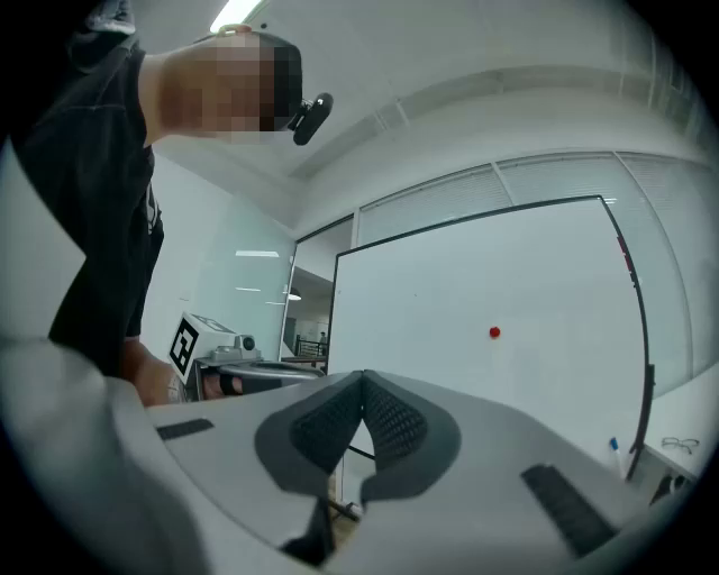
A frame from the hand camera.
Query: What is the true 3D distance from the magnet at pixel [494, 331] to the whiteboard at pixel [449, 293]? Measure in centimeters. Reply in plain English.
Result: Roughly 18 cm in a straight line.
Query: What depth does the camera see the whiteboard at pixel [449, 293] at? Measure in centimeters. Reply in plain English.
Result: Close to 52 cm.
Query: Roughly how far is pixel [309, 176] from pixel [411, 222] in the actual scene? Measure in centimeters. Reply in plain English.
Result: About 200 cm apart.
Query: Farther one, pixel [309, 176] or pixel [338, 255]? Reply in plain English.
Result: I'd go with pixel [309, 176].
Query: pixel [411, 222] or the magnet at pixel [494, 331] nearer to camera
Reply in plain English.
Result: The nearer one is the magnet at pixel [494, 331].
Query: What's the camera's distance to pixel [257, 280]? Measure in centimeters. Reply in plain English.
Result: It's about 158 cm away.
